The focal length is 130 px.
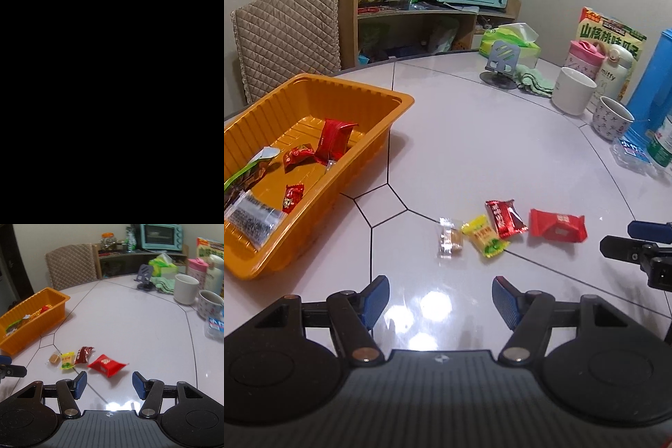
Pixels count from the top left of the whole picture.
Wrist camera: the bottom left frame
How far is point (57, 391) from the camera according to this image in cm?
7.4

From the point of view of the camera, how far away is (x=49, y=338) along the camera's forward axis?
0.34 meters

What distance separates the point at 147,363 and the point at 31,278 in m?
1.51

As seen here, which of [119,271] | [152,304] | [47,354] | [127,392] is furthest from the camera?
[119,271]

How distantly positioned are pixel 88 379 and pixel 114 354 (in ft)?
0.26

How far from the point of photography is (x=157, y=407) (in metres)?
0.06

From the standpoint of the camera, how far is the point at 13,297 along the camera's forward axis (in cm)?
240.1

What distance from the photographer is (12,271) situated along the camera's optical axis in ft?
6.87

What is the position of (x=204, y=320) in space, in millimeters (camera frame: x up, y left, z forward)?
(50, -281, 327)

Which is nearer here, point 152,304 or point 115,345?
point 115,345

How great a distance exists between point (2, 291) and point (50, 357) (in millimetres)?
2991

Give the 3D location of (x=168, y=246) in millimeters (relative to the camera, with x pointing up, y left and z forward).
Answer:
(882, -549, 975)

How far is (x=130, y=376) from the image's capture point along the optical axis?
0.24 meters

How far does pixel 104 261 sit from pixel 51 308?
1.17 m

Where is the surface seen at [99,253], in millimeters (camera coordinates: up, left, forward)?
(737, 105, 996)

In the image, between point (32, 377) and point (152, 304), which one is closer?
point (32, 377)

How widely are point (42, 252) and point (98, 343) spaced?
1331 millimetres

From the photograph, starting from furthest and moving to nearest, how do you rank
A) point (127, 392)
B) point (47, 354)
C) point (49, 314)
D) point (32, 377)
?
point (49, 314), point (47, 354), point (32, 377), point (127, 392)

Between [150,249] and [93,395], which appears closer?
[93,395]

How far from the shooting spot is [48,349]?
31.1 centimetres

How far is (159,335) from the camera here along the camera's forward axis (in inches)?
12.03

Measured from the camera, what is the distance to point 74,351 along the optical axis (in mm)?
300

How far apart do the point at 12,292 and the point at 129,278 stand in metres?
3.08
